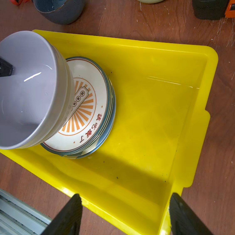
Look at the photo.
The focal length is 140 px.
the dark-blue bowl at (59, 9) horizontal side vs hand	left
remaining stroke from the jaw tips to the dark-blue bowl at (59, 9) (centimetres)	36
